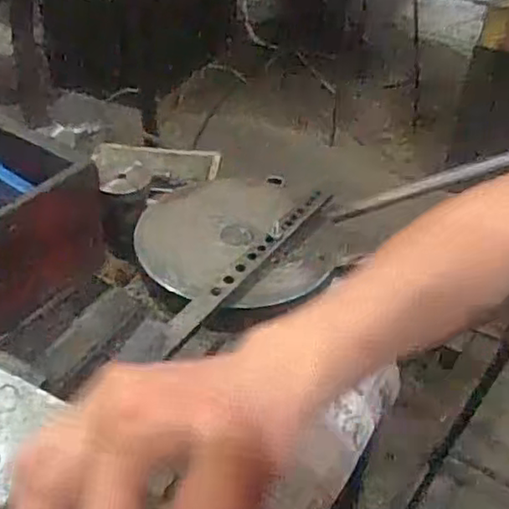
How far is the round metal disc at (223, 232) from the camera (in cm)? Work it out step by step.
Endpoints: (133, 248), (338, 248)
Actual span ~ 19.3 cm
Span in pixels = 338 - 133 = 205 px
Focal length ~ 670 px
Distance = focal length * actual span / span in pixels = 670 * 19.3 / 205 = 63.1 cm
